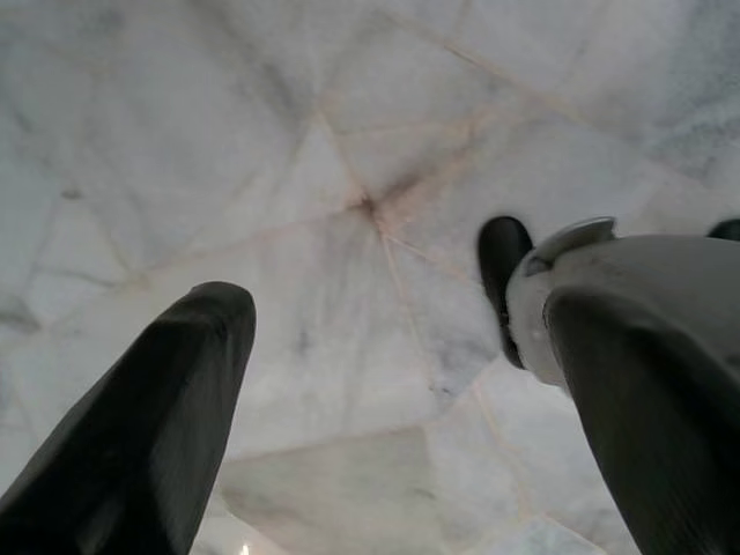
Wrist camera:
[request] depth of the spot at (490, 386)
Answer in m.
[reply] Approximately 0.626 metres.
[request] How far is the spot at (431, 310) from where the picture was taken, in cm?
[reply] Around 62.6 centimetres.
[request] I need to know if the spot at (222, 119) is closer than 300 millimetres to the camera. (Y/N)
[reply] N
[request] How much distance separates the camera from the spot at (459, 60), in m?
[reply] It's 0.575 metres away.
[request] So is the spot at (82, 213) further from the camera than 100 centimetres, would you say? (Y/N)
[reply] N
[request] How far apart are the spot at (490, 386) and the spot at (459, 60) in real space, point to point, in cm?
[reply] They're about 42.1 centimetres apart.
